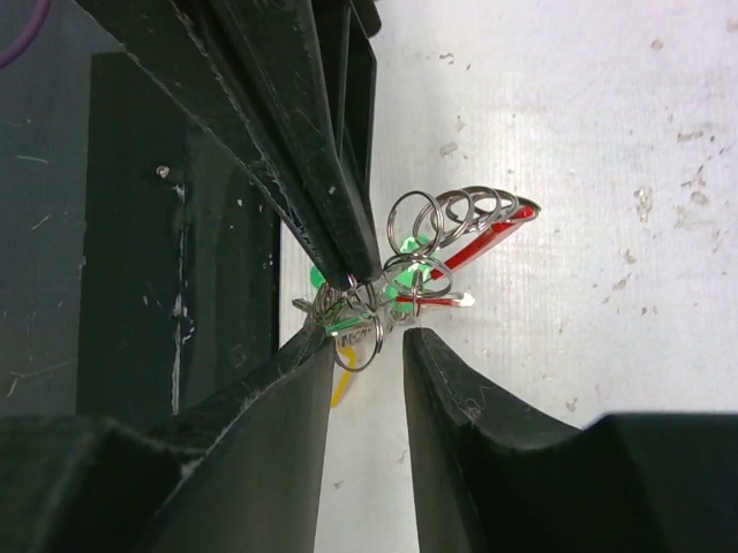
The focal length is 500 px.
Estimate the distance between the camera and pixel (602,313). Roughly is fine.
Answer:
298 millimetres.
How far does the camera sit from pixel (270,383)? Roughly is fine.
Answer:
96 millimetres.
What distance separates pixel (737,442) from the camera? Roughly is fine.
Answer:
33 millimetres.
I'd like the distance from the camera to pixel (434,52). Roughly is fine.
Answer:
324 millimetres.
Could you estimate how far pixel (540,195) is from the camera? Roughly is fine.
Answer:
308 millimetres.
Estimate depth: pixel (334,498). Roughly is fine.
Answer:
307 millimetres.
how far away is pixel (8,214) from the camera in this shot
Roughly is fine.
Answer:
350 millimetres.
